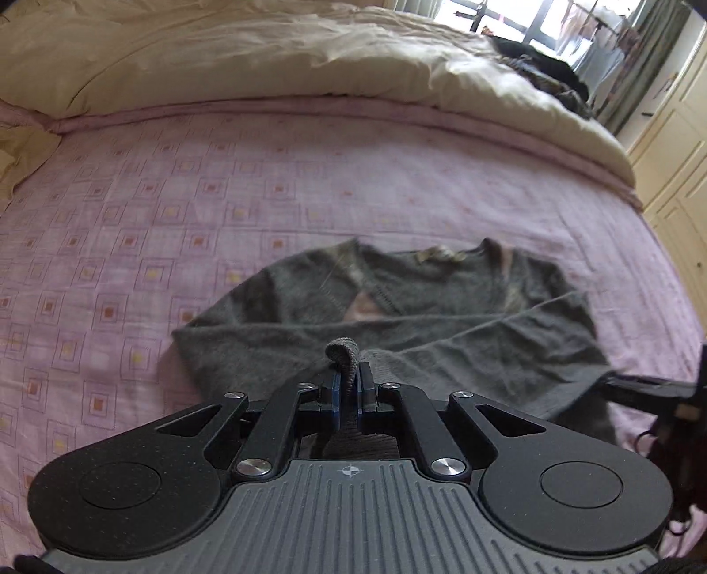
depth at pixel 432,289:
308 mm
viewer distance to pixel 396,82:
440 mm
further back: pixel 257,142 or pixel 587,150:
Pixel 587,150
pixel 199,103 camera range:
392 mm
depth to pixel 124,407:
195 mm
